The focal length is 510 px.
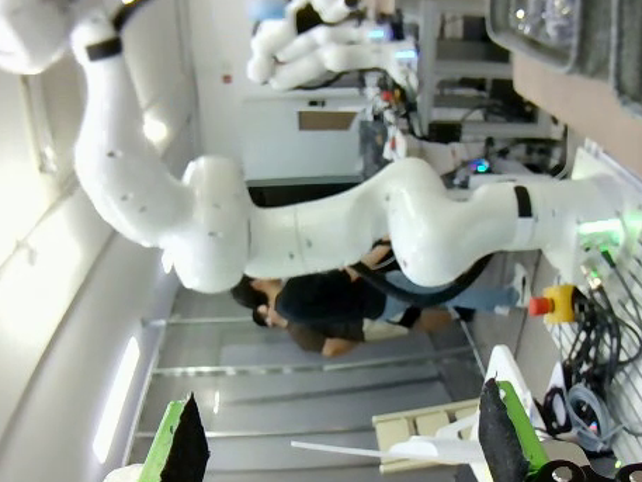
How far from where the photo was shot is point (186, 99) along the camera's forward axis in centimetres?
481.7

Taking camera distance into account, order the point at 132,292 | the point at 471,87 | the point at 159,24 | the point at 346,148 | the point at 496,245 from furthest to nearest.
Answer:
the point at 346,148 → the point at 159,24 → the point at 132,292 → the point at 471,87 → the point at 496,245

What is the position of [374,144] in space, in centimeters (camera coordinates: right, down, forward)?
(28.7, -52.5, 273.3)

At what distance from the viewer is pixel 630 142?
525 mm

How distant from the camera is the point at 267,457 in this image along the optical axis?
11.878 feet

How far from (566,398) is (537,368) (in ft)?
6.92

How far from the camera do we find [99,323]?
2.87m

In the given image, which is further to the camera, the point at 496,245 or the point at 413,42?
the point at 413,42

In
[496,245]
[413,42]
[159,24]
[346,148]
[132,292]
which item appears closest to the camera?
[496,245]

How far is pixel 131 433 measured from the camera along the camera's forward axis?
3.08 metres

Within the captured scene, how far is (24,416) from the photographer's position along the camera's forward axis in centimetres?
198.8

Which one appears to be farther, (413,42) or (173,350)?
(173,350)

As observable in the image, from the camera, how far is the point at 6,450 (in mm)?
1800

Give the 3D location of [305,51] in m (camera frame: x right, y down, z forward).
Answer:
(-0.067, -0.817, 2.110)

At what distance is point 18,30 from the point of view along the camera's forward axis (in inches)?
16.15

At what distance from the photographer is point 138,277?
3577 mm

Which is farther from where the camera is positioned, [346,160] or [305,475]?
[346,160]

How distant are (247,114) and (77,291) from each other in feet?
10.08

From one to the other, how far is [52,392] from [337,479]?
7.065 ft

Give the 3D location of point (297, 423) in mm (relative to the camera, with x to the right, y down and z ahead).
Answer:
(-197, 1489, 4010)

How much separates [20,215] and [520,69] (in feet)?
7.09

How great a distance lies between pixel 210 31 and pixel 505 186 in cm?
470.2

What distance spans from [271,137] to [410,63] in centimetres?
333.9
